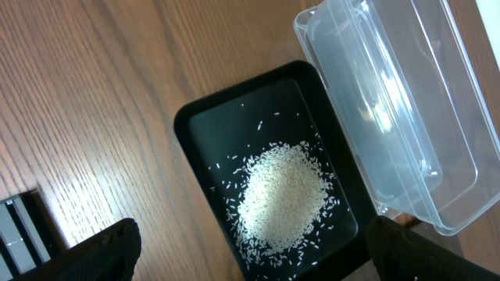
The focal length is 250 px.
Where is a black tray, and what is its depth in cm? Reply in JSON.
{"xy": [216, 123], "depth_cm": 31.1}
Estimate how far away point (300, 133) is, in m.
0.341
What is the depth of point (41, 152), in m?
0.262
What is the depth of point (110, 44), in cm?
28.2
